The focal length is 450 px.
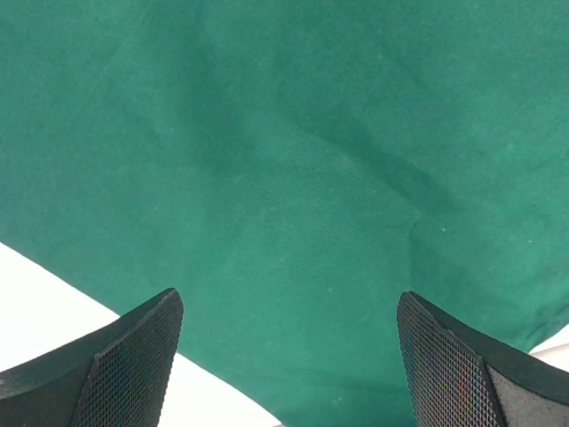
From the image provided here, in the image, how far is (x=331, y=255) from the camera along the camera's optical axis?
25.9 cm

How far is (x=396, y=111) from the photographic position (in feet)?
0.741

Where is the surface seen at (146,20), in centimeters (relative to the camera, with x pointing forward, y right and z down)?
(21.1, -6.3, -8.8)

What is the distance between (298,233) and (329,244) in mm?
19

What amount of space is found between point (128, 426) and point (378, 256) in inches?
7.25

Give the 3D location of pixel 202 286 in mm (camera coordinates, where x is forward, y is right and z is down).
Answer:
(268, -48, 44)

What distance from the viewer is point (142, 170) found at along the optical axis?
0.239 m

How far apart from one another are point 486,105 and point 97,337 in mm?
205

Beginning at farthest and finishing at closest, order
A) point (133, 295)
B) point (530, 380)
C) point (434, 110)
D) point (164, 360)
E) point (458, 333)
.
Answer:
point (133, 295), point (434, 110), point (164, 360), point (458, 333), point (530, 380)

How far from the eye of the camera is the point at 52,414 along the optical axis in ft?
0.224

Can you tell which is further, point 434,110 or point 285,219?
point 285,219

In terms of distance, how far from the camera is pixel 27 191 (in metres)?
0.244

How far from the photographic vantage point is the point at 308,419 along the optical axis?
30.8cm

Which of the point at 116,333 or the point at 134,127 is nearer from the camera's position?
the point at 116,333

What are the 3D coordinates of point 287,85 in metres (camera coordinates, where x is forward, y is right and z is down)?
(0.222, 0.001, -0.062)

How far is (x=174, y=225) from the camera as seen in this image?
0.826 ft

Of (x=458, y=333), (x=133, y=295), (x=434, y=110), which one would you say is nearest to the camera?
(x=458, y=333)

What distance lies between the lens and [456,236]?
0.253m

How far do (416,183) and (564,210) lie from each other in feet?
0.280

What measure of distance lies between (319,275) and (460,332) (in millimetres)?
163

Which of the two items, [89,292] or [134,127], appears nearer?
[134,127]

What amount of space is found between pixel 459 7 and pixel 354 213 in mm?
110

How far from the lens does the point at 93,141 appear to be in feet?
0.766
